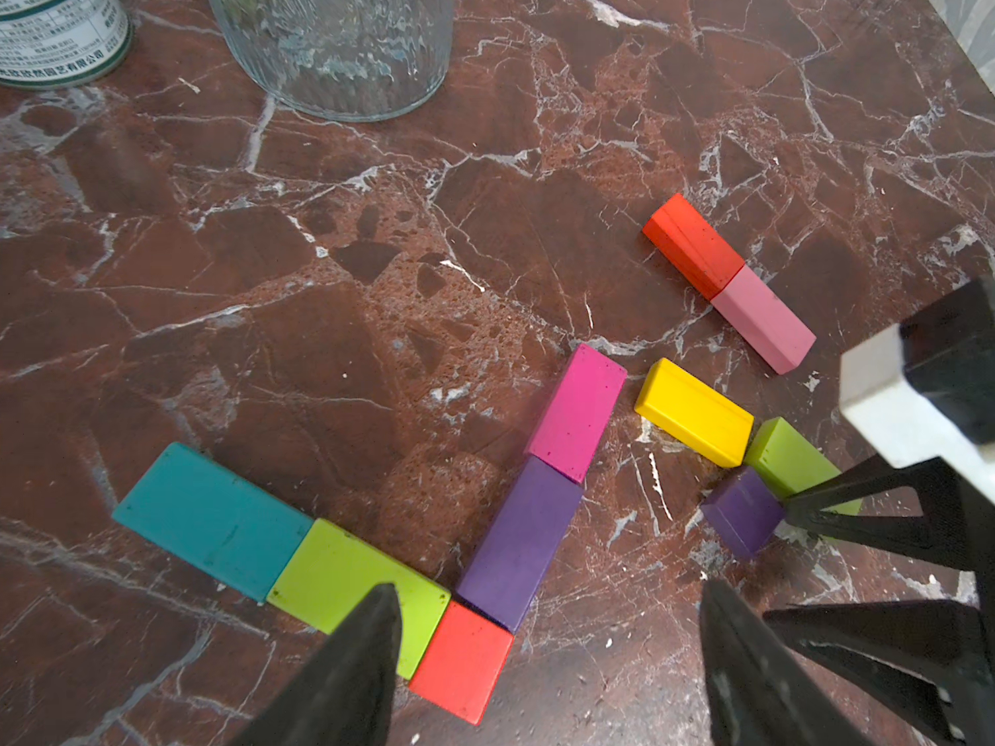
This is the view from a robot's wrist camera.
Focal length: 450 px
* **range to the can at (22,20):** 188 mm.
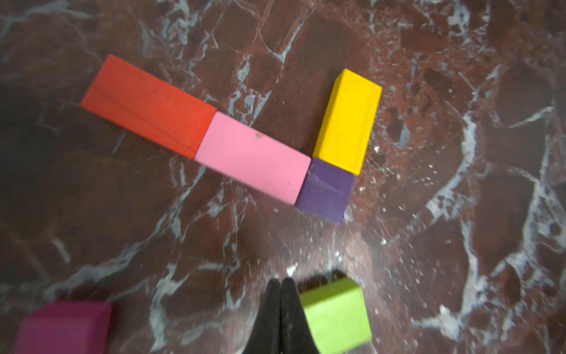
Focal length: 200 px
* **range to the lime green block at (335,315):** 114 mm.
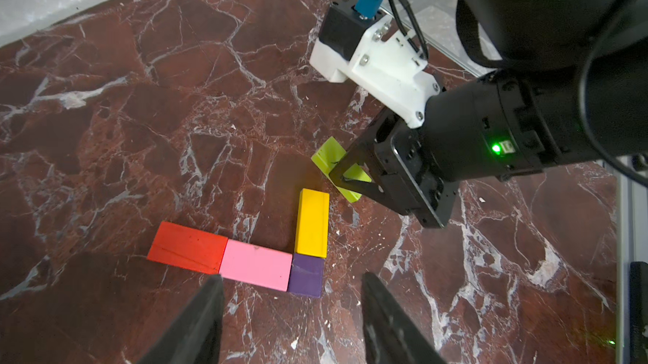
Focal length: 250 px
* **range to the purple cube:** 222 mm.
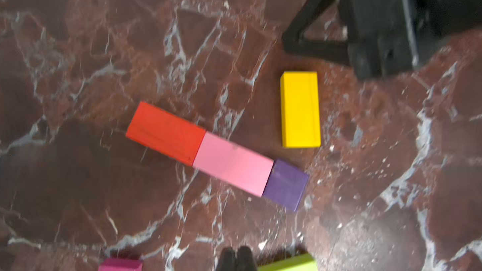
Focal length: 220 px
* **range to the yellow rectangular bar at (300,109):** 188 mm.
